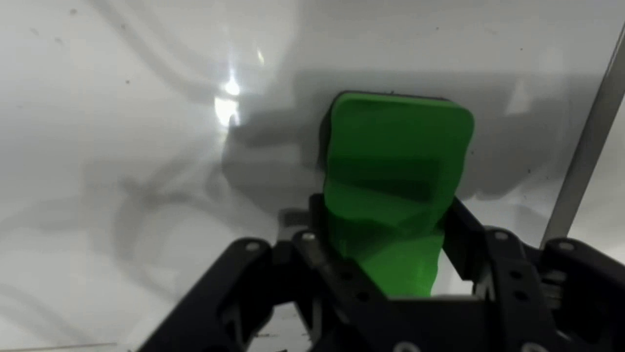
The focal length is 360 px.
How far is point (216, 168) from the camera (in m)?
0.157
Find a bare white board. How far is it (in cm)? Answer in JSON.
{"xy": [147, 122], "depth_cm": 14.7}
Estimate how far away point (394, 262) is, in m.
0.157
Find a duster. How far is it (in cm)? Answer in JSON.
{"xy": [398, 137], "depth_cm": 13.9}
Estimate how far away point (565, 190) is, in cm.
18.3
